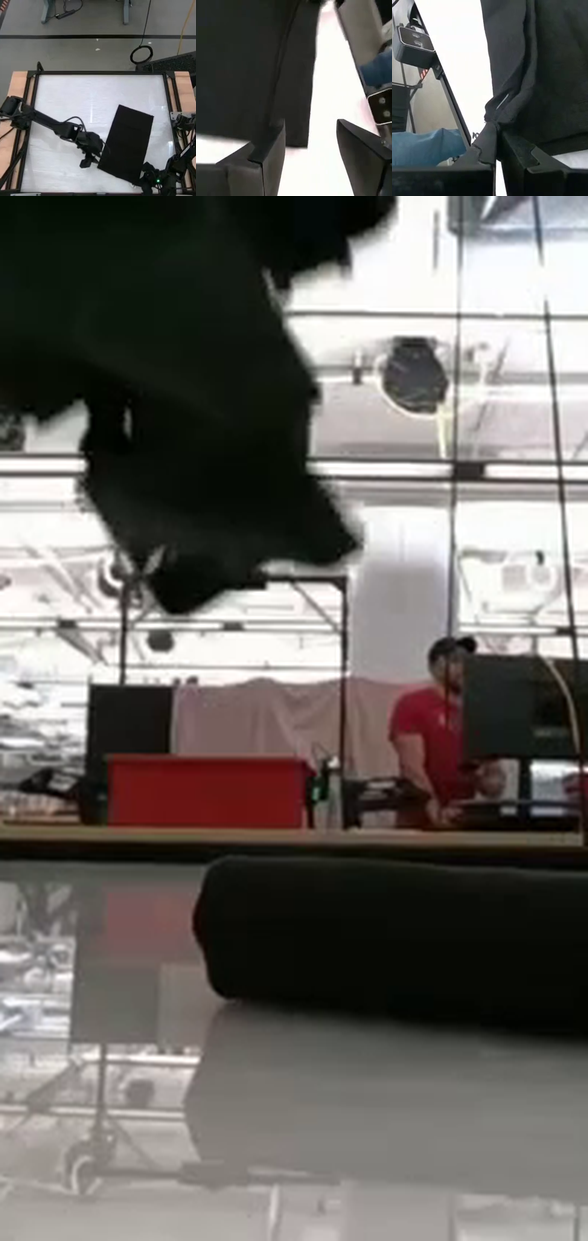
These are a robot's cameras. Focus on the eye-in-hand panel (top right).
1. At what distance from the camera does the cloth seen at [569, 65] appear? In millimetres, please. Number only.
108
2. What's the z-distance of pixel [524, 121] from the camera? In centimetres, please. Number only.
11.4
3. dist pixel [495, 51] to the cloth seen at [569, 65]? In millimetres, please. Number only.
54
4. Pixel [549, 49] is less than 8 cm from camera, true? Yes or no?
No.
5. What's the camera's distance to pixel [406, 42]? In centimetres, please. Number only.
20.5
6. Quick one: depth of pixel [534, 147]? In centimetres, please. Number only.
7.3
